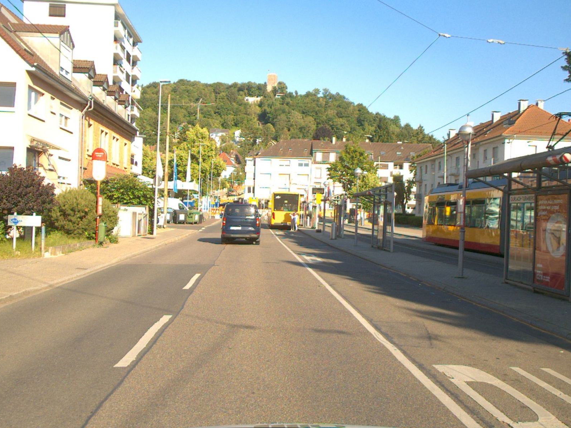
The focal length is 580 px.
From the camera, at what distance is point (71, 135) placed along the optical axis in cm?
3203

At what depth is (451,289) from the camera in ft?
41.6

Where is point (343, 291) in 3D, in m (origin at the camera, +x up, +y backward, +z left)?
(-1.51, -11.82, -1.17)

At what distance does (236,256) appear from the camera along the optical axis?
20.7 meters

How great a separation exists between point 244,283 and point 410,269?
588 cm

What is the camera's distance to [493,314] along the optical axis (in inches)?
379

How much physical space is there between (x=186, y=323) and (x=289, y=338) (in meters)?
1.63

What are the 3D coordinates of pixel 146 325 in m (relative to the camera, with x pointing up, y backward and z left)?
(-1.46, -7.91, 1.91)

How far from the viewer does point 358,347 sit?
266 inches

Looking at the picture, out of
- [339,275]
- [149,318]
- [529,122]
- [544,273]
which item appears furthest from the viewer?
[529,122]

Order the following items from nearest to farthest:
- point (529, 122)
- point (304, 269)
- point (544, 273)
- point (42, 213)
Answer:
point (544, 273)
point (304, 269)
point (42, 213)
point (529, 122)

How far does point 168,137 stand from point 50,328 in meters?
38.9

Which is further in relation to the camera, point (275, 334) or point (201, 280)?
point (201, 280)

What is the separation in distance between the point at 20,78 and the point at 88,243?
926 cm

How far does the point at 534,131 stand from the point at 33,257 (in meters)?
58.9

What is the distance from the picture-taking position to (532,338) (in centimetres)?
775

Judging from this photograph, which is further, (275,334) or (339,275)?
(339,275)

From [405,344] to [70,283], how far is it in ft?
27.1

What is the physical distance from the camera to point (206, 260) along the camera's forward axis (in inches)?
738

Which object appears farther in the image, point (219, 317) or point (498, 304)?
point (498, 304)

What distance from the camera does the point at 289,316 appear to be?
8.86 meters

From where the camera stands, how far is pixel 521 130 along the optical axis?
6385 cm

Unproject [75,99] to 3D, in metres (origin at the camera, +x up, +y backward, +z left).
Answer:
(6.16, -32.07, 11.80)
